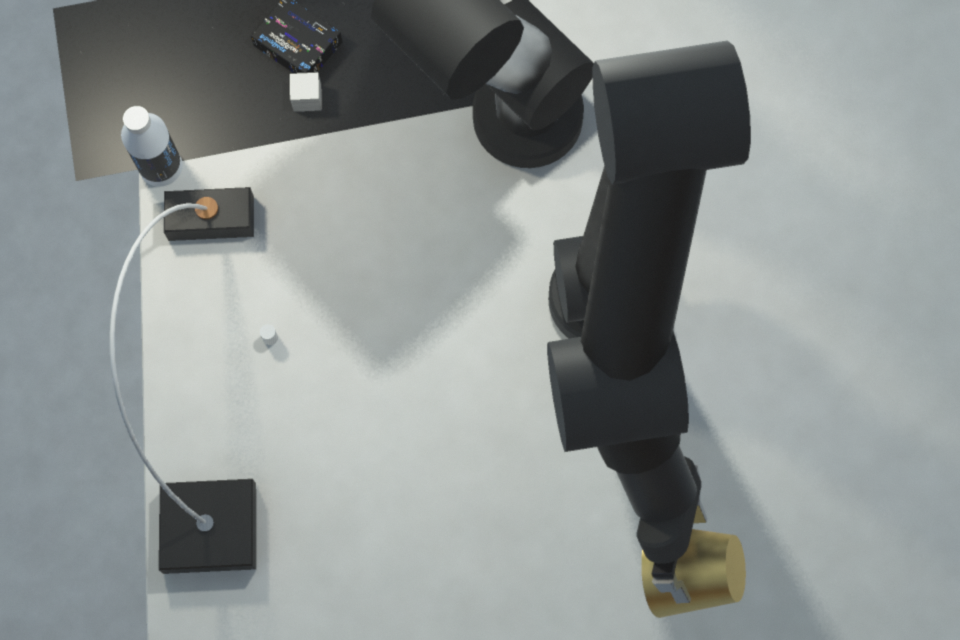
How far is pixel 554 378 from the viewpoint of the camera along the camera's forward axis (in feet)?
4.57

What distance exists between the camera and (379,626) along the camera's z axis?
6.140ft

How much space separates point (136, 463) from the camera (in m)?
2.81

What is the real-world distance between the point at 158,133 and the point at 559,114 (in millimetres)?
478

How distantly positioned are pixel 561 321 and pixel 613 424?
1.921 ft

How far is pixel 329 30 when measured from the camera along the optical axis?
2.07m

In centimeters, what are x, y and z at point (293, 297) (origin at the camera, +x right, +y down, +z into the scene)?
(-22.8, -2.8, 199.5)

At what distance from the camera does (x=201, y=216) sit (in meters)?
1.99

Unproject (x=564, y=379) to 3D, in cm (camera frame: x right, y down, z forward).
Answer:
(7.0, 5.0, 135.9)

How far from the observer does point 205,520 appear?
1.88 metres

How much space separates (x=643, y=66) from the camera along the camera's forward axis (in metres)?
1.24

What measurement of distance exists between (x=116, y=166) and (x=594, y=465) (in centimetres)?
70.7

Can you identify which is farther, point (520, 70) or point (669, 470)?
point (520, 70)

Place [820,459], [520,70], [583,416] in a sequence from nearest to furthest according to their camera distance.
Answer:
[583,416] < [520,70] < [820,459]

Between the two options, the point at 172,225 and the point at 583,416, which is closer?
the point at 583,416

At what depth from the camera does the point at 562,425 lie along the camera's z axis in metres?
1.38

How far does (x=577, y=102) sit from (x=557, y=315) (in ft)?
0.92
